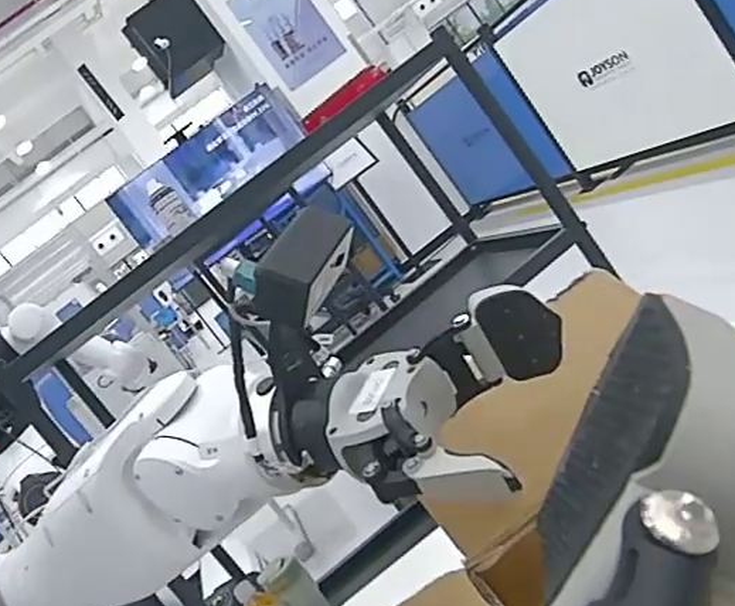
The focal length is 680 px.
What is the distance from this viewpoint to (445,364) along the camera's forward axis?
1.331ft

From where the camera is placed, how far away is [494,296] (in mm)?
392

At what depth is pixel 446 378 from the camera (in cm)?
40.5

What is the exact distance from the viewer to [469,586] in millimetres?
445

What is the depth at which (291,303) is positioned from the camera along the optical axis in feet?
1.156
